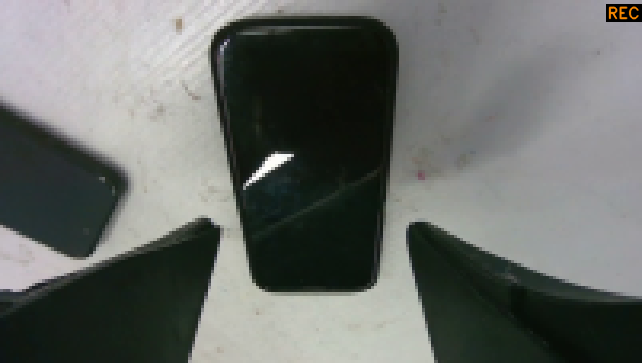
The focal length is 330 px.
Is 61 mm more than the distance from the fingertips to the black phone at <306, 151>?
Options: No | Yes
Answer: Yes
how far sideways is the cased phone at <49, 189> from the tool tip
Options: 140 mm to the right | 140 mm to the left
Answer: 140 mm to the left
